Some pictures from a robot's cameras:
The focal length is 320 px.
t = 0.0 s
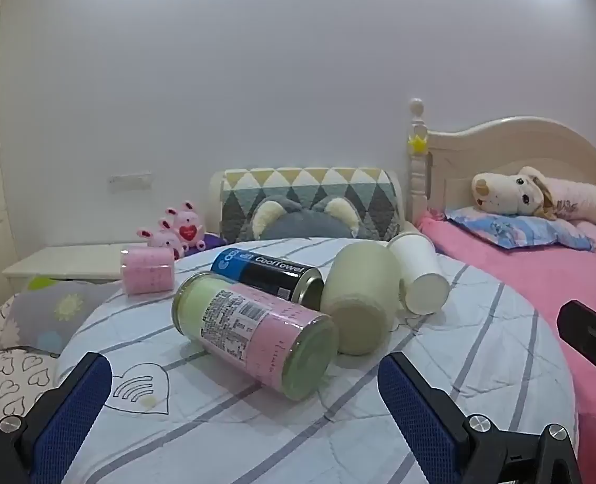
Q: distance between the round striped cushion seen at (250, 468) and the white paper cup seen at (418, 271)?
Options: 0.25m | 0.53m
0.25m
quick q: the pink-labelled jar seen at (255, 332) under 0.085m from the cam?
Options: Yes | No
No
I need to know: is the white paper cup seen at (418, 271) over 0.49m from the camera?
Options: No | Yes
No
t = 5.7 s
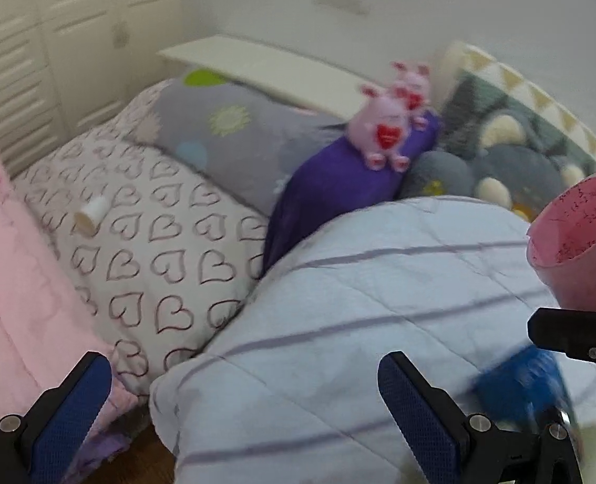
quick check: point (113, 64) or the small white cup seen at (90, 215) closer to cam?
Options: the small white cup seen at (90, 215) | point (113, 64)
the small white cup seen at (90, 215)
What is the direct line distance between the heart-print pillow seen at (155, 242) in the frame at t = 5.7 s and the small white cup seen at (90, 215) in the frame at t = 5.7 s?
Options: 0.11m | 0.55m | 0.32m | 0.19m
0.19m
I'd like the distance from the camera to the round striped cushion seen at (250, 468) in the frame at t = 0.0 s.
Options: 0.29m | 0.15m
0.15m
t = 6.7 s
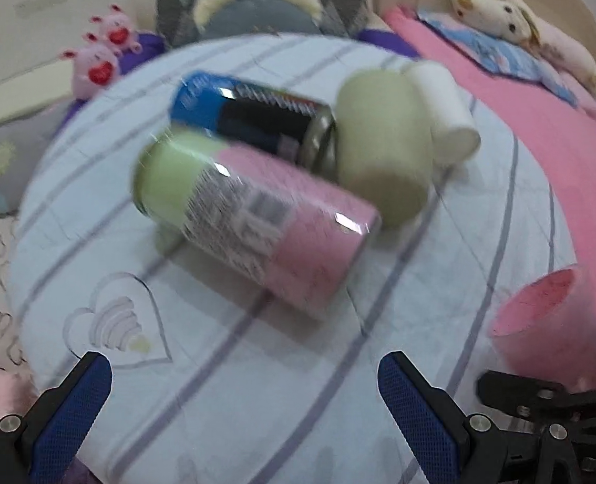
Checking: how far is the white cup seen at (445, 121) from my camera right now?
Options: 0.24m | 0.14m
0.24m
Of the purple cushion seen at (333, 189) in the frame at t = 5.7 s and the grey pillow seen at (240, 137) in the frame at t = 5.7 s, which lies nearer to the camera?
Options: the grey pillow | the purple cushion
the purple cushion
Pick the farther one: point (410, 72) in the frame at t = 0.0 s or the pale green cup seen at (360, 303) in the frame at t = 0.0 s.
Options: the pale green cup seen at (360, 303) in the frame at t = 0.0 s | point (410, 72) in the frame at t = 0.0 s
point (410, 72) in the frame at t = 0.0 s
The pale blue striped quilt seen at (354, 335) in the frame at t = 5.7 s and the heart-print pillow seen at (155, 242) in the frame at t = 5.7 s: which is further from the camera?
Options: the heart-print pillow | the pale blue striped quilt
the heart-print pillow
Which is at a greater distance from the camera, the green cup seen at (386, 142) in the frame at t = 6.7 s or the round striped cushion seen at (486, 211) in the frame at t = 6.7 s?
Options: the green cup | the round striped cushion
the round striped cushion
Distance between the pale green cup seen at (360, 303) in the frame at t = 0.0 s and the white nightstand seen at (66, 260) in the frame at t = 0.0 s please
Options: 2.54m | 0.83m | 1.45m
1.45m
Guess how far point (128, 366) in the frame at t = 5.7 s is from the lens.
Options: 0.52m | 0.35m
0.52m
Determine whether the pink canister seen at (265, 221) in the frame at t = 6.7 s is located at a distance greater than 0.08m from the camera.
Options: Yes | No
Yes
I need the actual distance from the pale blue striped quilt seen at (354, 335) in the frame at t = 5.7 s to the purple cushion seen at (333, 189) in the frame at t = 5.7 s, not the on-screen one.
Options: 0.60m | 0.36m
0.36m
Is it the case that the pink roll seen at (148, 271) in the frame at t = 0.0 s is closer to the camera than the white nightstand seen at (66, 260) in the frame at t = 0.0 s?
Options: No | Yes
Yes
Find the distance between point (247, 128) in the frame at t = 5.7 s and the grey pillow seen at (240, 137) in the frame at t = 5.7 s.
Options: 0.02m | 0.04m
0.04m
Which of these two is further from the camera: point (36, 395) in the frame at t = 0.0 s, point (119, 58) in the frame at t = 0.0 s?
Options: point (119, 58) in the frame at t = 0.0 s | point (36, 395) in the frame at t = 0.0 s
point (119, 58) in the frame at t = 0.0 s
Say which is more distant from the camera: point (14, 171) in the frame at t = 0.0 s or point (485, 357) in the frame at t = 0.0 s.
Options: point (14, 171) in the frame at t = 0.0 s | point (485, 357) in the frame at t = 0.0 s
point (14, 171) in the frame at t = 0.0 s
